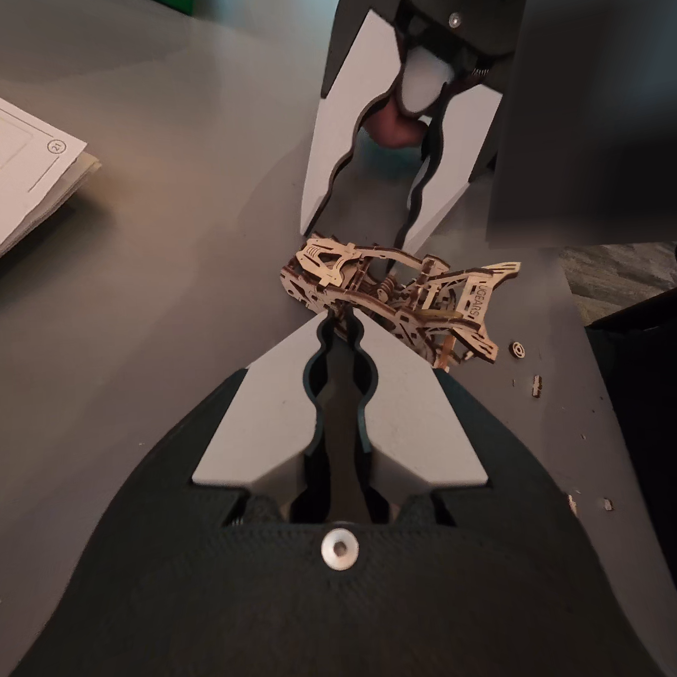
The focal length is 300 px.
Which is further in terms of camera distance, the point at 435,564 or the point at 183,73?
the point at 183,73

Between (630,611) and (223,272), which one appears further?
(630,611)

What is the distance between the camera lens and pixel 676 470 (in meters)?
0.223

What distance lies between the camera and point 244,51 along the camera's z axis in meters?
0.227

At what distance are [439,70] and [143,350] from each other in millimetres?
208

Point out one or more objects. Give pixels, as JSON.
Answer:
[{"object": "wooden model", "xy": [390, 302]}]

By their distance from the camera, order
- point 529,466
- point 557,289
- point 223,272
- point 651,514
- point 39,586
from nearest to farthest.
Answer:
point 529,466, point 39,586, point 223,272, point 651,514, point 557,289

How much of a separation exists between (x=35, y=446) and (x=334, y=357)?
0.126 m

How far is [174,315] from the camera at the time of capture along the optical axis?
14.2cm

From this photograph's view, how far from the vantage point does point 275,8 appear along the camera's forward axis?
0.858 ft

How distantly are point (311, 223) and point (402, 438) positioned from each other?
13.9 centimetres

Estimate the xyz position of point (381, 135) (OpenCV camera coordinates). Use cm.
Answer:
(2.8, -13.2, 19.7)

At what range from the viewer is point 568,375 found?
254 millimetres

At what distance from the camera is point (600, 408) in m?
0.256

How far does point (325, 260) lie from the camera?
6.51 inches

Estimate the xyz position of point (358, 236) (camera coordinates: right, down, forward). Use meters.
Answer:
(0.014, -0.071, 0.209)

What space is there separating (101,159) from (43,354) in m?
0.103

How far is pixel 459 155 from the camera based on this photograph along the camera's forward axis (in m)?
0.156
